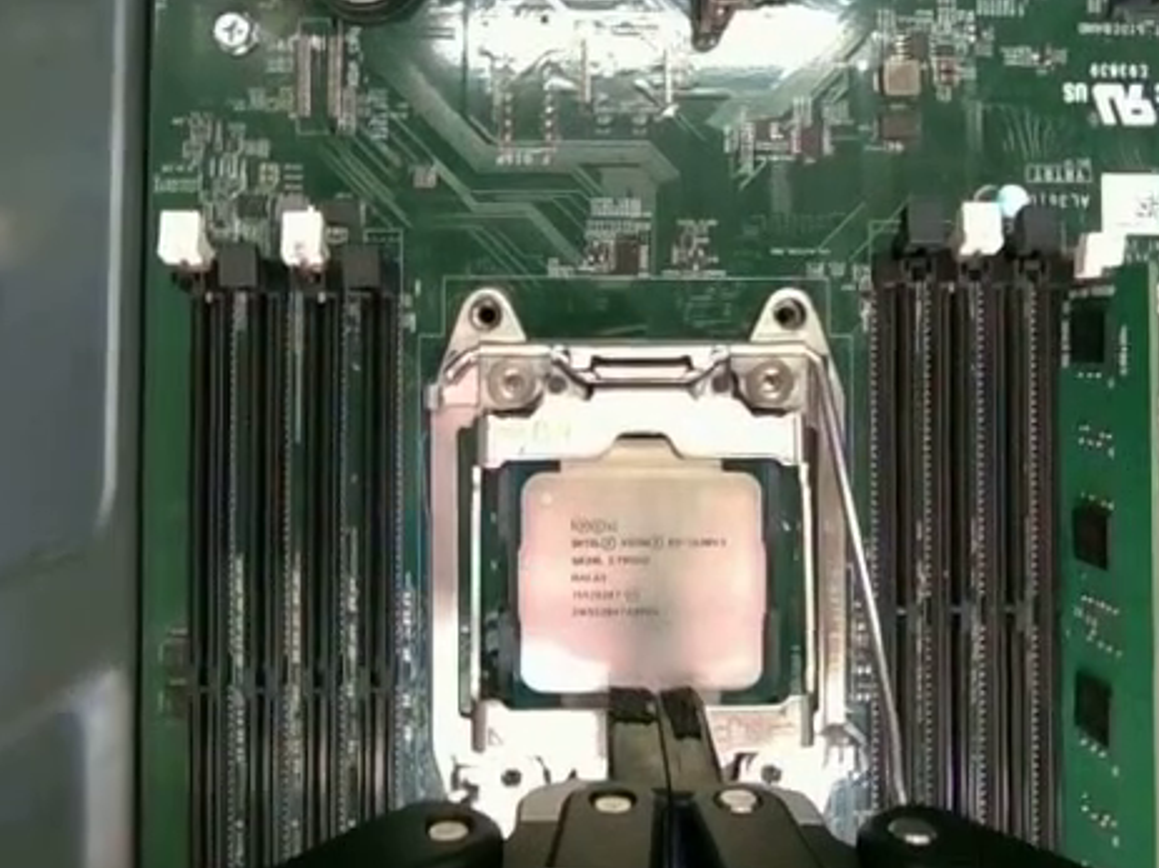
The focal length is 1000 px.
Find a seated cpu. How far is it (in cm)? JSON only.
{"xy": [642, 574], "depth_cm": 17.3}
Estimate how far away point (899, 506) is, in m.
0.18
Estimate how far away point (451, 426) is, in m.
0.18
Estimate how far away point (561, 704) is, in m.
0.17
